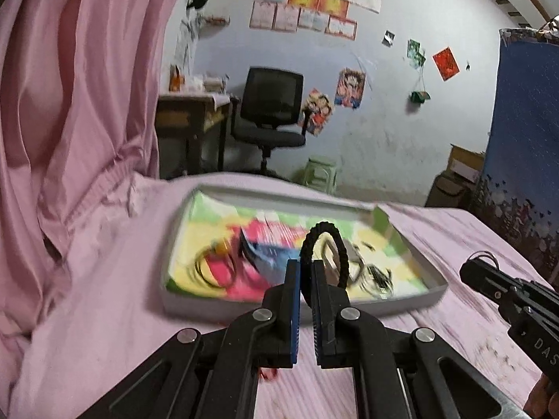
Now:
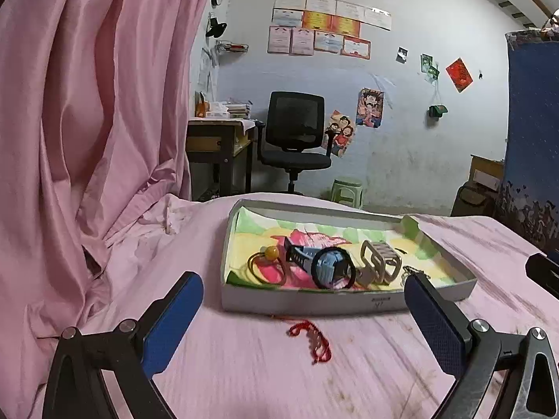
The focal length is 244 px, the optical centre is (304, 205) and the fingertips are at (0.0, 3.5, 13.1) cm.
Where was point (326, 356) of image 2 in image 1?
[271, 373]
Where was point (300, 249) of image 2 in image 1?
[253, 245]
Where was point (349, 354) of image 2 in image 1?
[297, 371]
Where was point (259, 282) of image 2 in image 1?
[204, 284]
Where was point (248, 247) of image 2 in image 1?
[200, 239]
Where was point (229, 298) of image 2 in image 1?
[170, 304]
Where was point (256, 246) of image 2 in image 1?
[208, 239]
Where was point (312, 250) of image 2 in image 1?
[266, 247]
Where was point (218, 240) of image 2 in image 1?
[167, 232]
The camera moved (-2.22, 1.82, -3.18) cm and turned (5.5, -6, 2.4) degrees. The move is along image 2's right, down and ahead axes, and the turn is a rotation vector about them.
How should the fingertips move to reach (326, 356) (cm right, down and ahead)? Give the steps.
In image 1: (271, 373)
Lens distortion: too large to triangulate
Depth ~ 17.3 cm
Right of the camera ~ 1.8 cm
Down from the camera ~ 12.6 cm
Offset = (right, down, depth) - fingertips = (1.8, 12.6, 17.3) - (0.0, 3.5, 13.1) = (1.8, 9.1, 4.2) cm
Between the fingers? no
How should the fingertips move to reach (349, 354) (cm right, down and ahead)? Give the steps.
In image 1: (297, 371)
Lens distortion: too large to triangulate
Depth ~ 17.8 cm
Right of the camera ~ 3.8 cm
Down from the camera ~ 12.7 cm
Offset = (right, down, depth) - fingertips = (3.8, 12.7, 17.8) - (0.0, 3.5, 13.1) = (3.8, 9.2, 4.7) cm
Between the fingers? no
